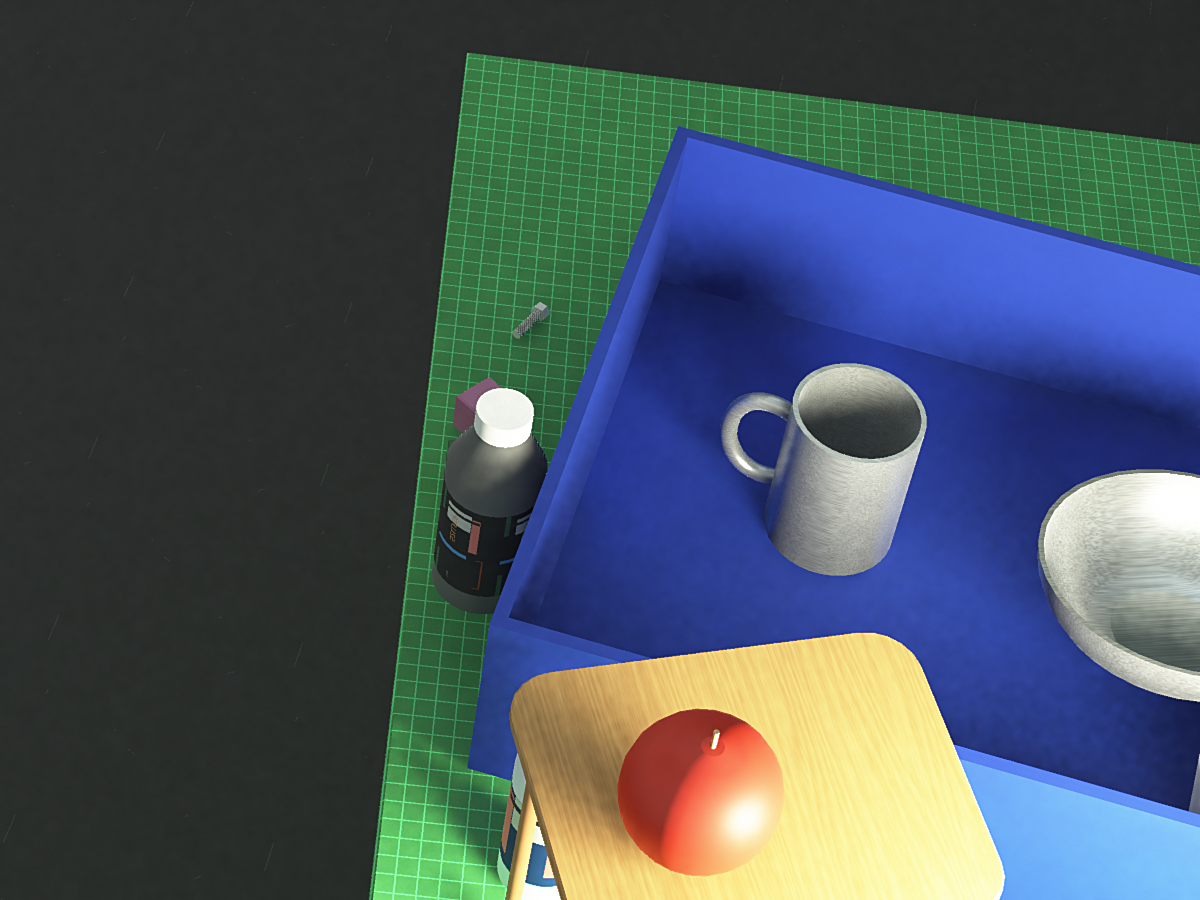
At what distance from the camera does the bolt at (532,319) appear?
1.75 meters from the camera.
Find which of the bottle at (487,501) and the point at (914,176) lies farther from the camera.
The point at (914,176), by depth.
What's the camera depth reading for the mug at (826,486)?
1.59 meters or so.
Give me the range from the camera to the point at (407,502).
I'd estimate 2.75 meters.
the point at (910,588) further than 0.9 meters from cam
Yes
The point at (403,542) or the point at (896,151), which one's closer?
Pretty sure it's the point at (896,151).
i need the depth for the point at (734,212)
1.73 meters from the camera.
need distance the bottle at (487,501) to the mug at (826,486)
Approximately 0.19 meters.
